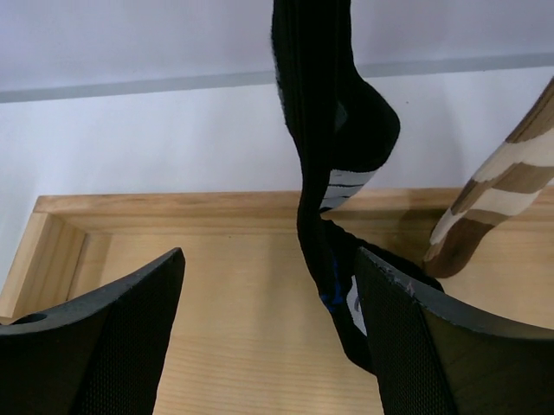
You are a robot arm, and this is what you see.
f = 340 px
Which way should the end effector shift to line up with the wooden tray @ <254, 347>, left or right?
left
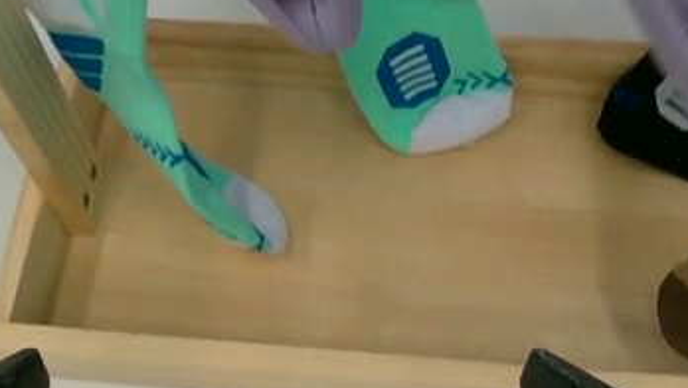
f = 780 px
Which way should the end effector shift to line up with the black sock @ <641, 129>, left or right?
right
